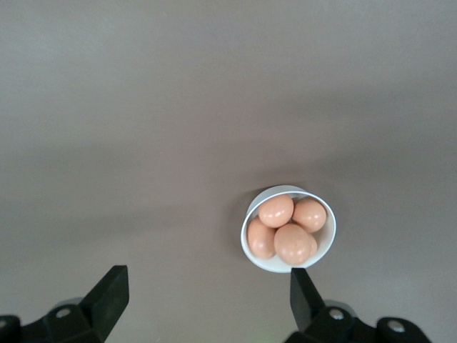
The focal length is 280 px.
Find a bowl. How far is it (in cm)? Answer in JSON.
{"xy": [324, 236], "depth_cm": 35.4}
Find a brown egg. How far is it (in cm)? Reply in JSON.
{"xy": [276, 210], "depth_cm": 32.5}
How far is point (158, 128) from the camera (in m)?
0.33
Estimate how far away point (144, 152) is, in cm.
34.2
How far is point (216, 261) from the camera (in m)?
0.41
